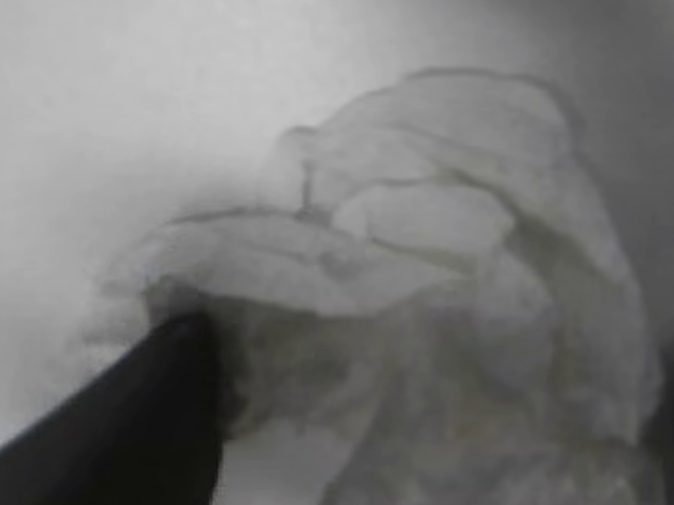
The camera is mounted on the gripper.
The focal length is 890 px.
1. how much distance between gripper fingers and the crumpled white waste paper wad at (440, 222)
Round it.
1 in
